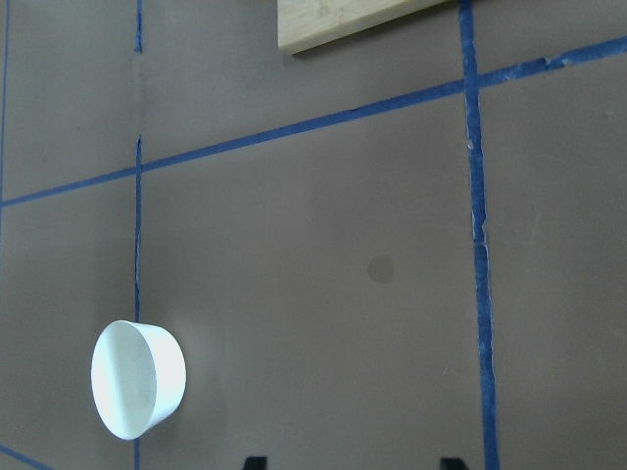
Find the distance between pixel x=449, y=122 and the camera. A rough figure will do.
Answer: 35 centimetres
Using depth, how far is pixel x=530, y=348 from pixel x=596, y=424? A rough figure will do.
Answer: 6 centimetres
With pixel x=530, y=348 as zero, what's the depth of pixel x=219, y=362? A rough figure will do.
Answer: 16 centimetres
